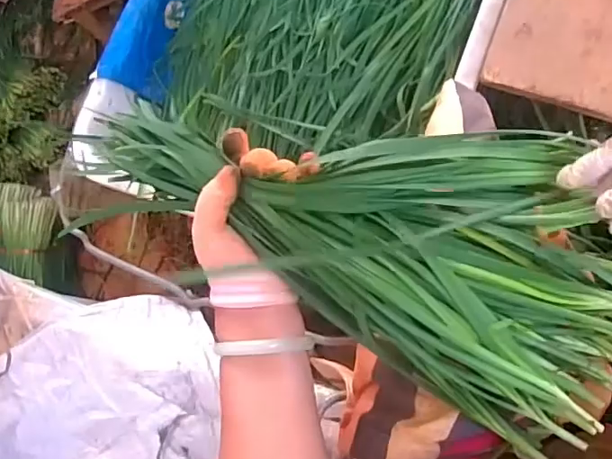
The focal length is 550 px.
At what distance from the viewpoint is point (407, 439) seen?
379mm

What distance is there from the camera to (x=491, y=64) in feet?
1.58

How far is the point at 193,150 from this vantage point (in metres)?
0.40

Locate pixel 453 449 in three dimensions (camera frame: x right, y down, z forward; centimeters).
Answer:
(10.6, 16.7, 38.2)

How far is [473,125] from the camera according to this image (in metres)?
0.44

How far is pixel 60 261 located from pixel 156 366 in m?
0.54

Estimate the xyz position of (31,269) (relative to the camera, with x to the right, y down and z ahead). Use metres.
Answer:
(-0.489, 0.059, 0.888)

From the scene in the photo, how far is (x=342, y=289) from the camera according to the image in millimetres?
361

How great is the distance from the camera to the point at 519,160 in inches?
14.54

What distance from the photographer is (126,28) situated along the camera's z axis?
0.66 m

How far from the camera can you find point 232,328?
39.6 cm

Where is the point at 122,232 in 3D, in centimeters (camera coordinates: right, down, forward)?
(-35.0, 0.1, 101.0)

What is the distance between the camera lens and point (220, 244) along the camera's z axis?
0.39 meters
